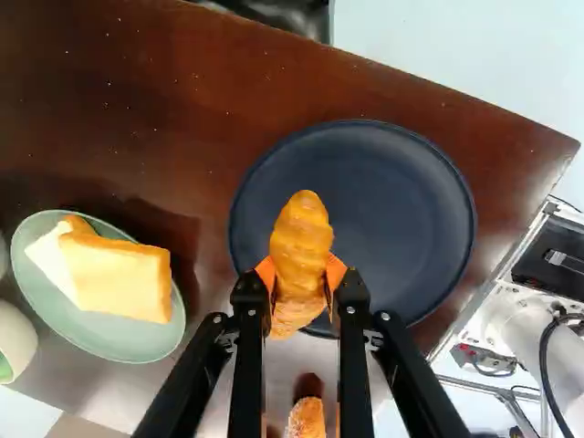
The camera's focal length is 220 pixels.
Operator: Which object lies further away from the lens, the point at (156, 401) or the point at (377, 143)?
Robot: The point at (377, 143) is deeper.
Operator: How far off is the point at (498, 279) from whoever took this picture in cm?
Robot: Close to 46.4 cm.
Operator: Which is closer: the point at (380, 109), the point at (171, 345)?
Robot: The point at (380, 109) is the nearer one.
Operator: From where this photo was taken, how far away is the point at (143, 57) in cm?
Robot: It's roughly 19.8 cm from the lens.
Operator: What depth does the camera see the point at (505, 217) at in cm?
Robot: Estimated at 22.0 cm.
